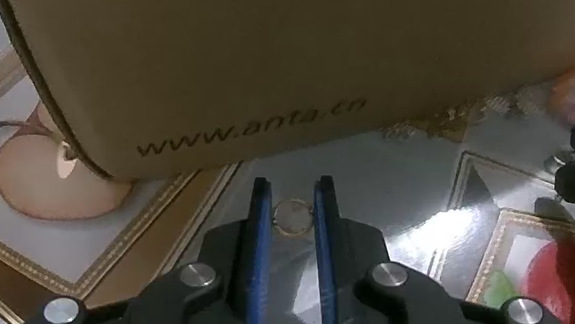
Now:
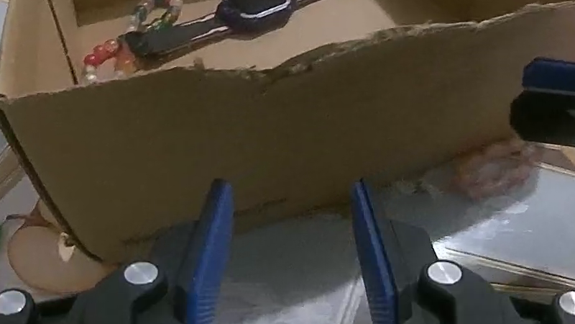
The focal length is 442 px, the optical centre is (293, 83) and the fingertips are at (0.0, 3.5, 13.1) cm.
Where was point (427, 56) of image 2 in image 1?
out of view
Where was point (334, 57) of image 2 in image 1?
out of view
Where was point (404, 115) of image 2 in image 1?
out of view
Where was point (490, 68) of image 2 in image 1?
out of view
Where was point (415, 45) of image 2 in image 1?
out of view
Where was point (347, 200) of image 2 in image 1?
[436, 114]
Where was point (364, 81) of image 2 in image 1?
out of view
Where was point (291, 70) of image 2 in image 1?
out of view
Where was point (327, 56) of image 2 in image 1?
out of view
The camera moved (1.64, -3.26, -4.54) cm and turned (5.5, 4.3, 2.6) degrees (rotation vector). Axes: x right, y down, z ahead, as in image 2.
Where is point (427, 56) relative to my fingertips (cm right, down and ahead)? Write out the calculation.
Same point in image 1: out of view, so can't triangulate
Depth ≈ 15.1 cm
Right of the camera = (x − centre x) × depth ÷ focal length = (427 − 293) × 15.1 ÷ 442 = 4.6 cm
Down from the camera = (y − centre y) × depth ÷ focal length = (56 − 83) × 15.1 ÷ 442 = -0.9 cm
From the fingertips = (right, down, depth) − fingertips = (4.6, -0.9, 15.1) − (0.0, 3.5, 13.1) = (4.6, -4.4, 2.0) cm
If I closed now, would that point be between the fingertips? no
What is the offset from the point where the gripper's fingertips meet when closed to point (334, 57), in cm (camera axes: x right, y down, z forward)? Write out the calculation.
Same point in image 1: out of view, so can't triangulate
Depth ≈ 13.2 cm
Right of the camera = (x − centre x) × depth ÷ focal length = (334 − 293) × 13.2 ÷ 442 = 1.2 cm
Down from the camera = (y − centre y) × depth ÷ focal length = (57 − 83) × 13.2 ÷ 442 = -0.8 cm
From the fingertips = (right, down, depth) − fingertips = (1.2, -0.8, 13.2) − (0.0, 3.5, 13.1) = (1.2, -4.3, 0.1) cm
If I closed now, would that point be between the fingertips? no
